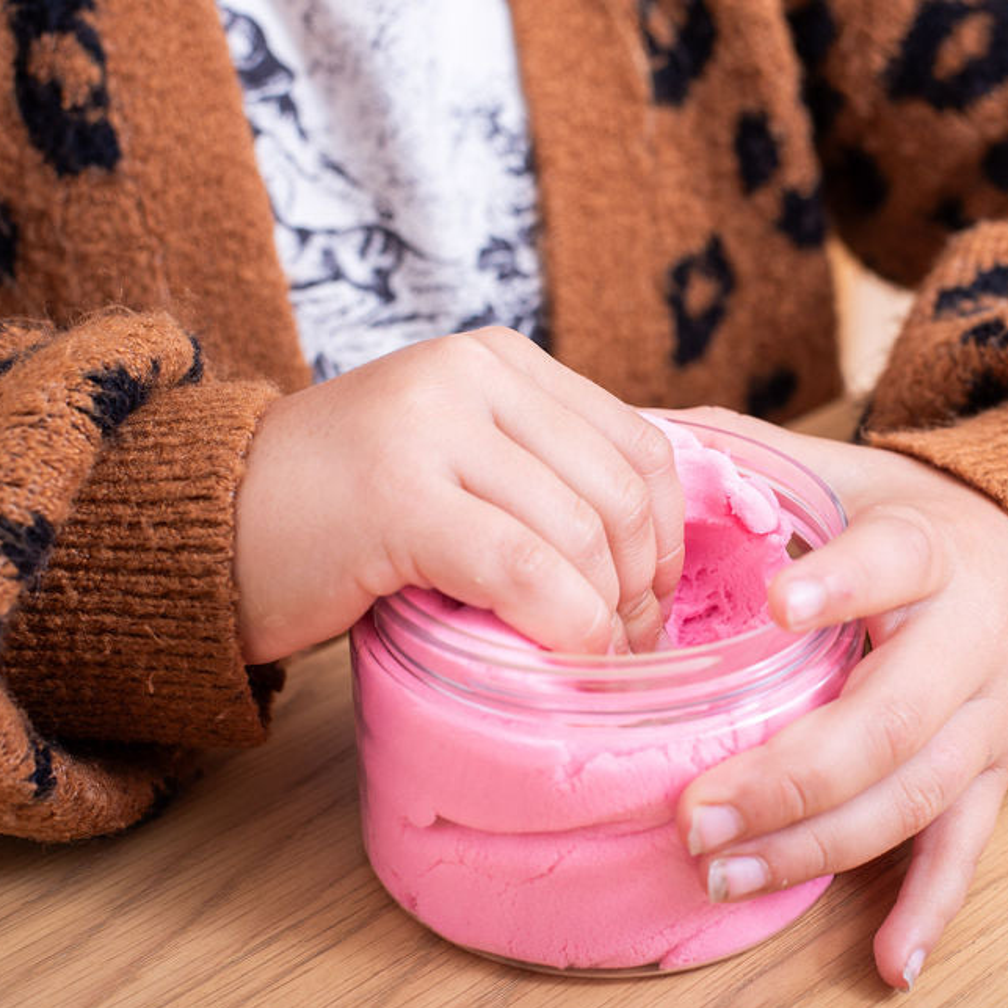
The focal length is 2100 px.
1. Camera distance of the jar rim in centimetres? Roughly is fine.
34 cm
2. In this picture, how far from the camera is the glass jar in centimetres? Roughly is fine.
34 cm
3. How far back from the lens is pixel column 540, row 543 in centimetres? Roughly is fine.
36 cm
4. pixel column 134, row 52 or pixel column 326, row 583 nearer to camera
pixel column 326, row 583
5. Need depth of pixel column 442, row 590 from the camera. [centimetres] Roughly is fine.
36 cm
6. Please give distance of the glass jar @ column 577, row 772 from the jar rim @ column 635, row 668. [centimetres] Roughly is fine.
2 cm
